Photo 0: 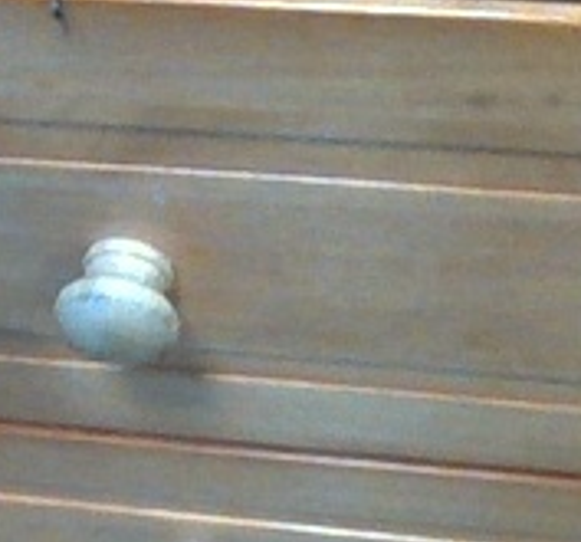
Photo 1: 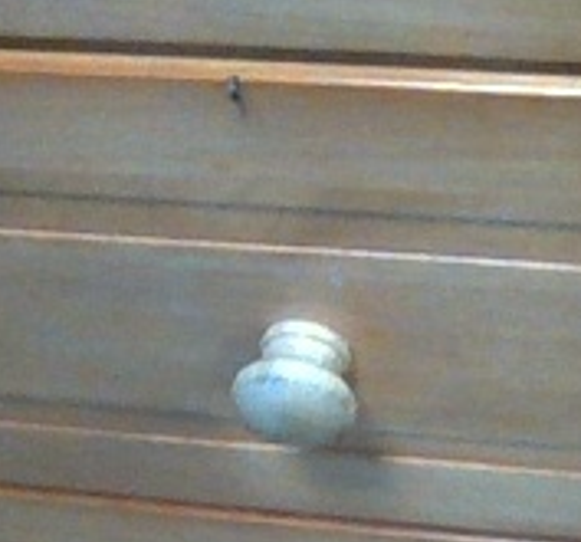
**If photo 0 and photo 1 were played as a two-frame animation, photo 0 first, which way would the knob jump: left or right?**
right

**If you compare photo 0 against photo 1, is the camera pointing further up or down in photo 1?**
up

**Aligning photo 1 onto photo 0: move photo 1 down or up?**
up

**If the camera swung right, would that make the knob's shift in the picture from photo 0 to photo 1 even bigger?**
no

